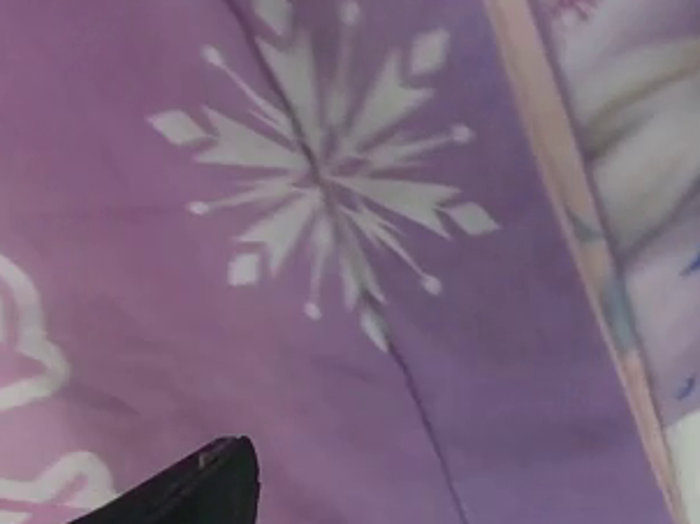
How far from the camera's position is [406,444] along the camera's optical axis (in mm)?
215

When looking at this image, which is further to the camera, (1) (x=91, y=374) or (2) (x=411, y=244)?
(1) (x=91, y=374)

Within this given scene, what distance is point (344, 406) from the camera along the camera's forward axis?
0.217 m

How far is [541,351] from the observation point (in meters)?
0.200

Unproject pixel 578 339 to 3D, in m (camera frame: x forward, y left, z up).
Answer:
(0.197, -0.051, -0.017)

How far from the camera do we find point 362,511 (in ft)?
0.729

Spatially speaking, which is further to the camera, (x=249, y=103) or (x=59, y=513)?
(x=59, y=513)

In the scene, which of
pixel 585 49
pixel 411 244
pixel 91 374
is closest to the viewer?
pixel 585 49

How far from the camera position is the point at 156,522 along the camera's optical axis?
0.107 metres

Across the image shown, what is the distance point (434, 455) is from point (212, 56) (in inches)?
4.01

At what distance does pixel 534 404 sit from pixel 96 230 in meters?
0.108

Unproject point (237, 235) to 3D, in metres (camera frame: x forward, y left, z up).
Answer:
(0.210, 0.025, 0.006)

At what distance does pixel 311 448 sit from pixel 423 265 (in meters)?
0.056

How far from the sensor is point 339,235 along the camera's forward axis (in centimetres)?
20.3

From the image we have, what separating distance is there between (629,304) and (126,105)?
0.117 meters

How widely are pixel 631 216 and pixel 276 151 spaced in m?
0.077

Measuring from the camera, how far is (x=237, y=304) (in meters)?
0.216

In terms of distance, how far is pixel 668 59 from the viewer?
6.96 inches

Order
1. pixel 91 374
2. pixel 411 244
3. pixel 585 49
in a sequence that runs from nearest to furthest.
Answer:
pixel 585 49 < pixel 411 244 < pixel 91 374

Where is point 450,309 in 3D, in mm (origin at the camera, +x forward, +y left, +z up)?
(203, -23, -11)

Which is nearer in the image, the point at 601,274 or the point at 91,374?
the point at 601,274

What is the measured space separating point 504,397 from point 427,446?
0.023 m

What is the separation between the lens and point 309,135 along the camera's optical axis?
0.198m
